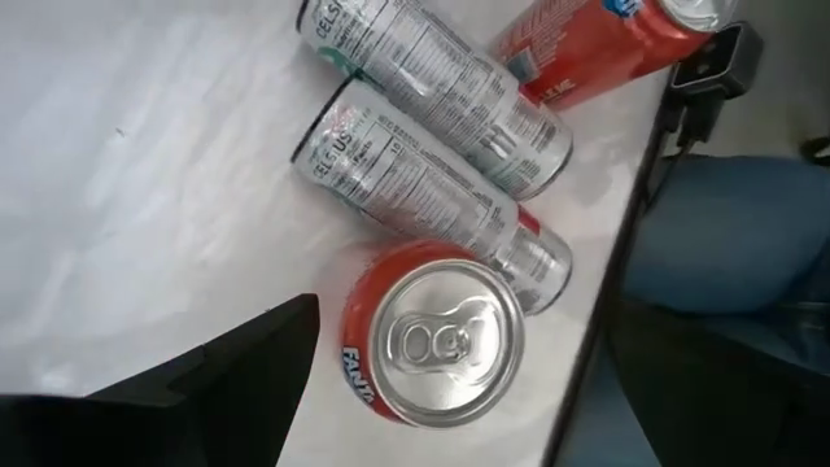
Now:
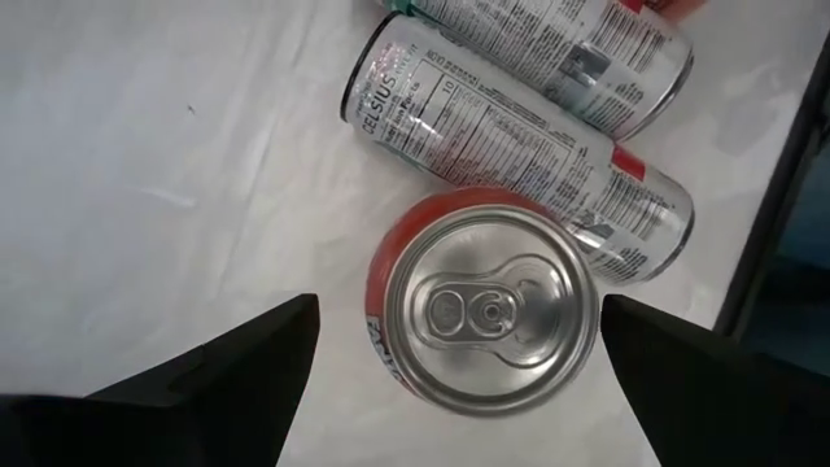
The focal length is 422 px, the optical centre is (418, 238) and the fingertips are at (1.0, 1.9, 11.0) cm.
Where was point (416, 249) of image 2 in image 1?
[396, 291]
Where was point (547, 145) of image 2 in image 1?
[471, 203]
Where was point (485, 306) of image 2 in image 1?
[446, 338]
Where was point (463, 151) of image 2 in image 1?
[404, 202]
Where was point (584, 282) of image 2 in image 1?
[515, 321]
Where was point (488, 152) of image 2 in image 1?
[425, 204]
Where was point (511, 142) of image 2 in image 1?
[444, 198]
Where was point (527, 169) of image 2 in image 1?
[454, 221]
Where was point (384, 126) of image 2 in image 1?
[335, 174]
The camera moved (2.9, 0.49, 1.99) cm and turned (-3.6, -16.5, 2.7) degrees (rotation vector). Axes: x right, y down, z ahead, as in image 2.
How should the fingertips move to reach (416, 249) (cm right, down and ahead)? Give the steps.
Match in image 1: (396, 291)
Lens distortion: small
With the camera's turn undone = (396, 291) rotated by (3.6, 16.5, -2.7) degrees = (521, 263)
Disparity in x = 521 - 416 = 105 px
Pixels from centre = 521 - 418 = 103 px
Depth = (focal length * move right - pixels from centre * move ahead) / disparity = (422 * 2.9 - 103 * 1.99) / 105 = (1223.8 - 204.97) / 105 = 1018.83 / 105 = 9.7 cm
Right of the camera = (x - centre x) * depth / focal length = (416 - 418) * 9.7 / 422 = 0.0 cm
Down from the camera = (y - centre y) * depth / focal length = (249 - 238) * 9.7 / 422 = 0.3 cm
From the fingertips = (right, down, depth) - fingertips = (0.0, 0.3, 9.7) - (1.0, 1.9, 11.0) = (-1.0, -1.6, -1.3) cm
Is that point where the fingertips would close? no
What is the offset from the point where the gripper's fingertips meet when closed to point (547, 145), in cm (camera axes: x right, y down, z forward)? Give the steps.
Match in image 1: (471, 203)
Lens distortion: small
With the camera's turn undone = (471, 203) rotated by (3.6, 16.5, -2.7) degrees = (601, 166)
Disparity in x = 601 - 547 = 54 px
Pixels from centre = 601 - 418 = 183 px
Depth = (focal length * move right - pixels from centre * move ahead) / disparity = (422 * 2.9 - 183 * 1.99) / 54 = (1223.8 - 364.17) / 54 = 859.63 / 54 = 15.9 cm
Right of the camera = (x - centre x) * depth / focal length = (547 - 418) * 15.9 / 422 = 4.9 cm
Down from the camera = (y - centre y) * depth / focal length = (145 - 238) * 15.9 / 422 = -3.5 cm
From the fingertips = (right, down, depth) - fingertips = (4.9, -3.5, 15.9) - (1.0, 1.9, 11.0) = (3.9, -5.4, 4.9) cm
Is that point where the fingertips would close? no
